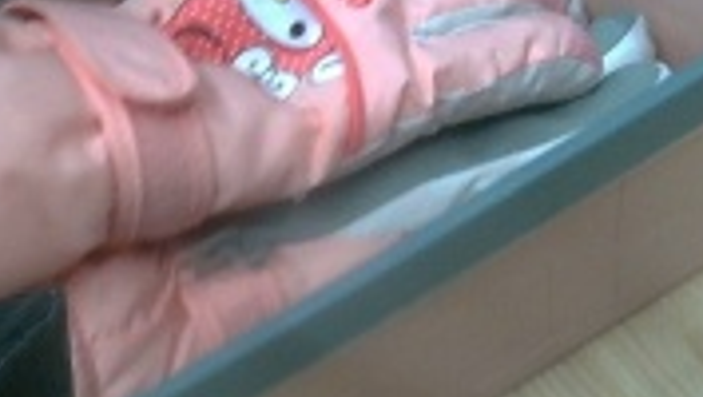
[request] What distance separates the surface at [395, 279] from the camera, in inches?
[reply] Its depth is about 6.4 inches.
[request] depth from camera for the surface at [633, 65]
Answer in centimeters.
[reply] I'd say 23.2 centimeters.
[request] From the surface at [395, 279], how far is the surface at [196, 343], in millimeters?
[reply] Close to 46 millimeters.
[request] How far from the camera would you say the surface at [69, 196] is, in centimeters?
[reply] The depth is 15.9 centimeters.
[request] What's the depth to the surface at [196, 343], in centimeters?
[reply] Depth: 17.8 centimeters.
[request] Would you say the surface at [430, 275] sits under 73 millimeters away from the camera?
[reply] No
